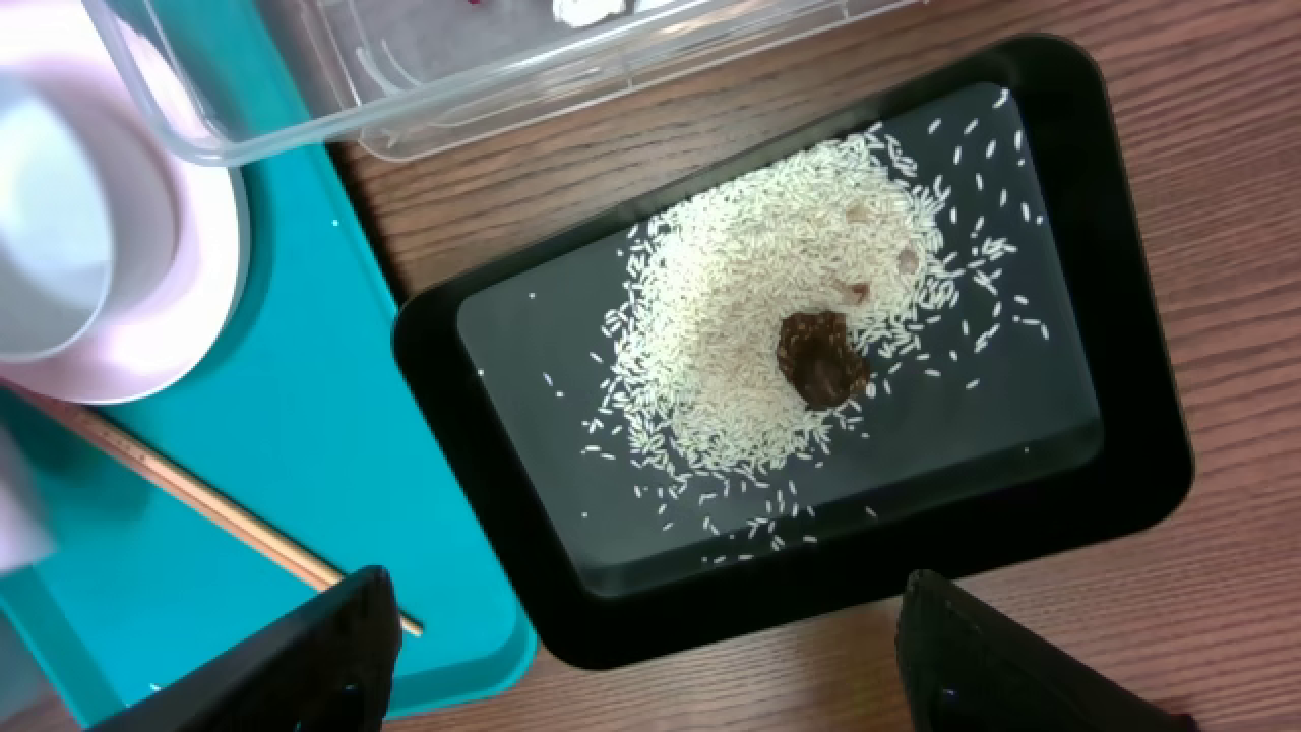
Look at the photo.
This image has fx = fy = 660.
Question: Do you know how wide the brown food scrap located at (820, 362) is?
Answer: About 3 centimetres.

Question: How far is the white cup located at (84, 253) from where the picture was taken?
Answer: About 31 centimetres.

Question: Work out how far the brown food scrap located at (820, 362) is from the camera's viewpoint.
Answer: About 28 centimetres.

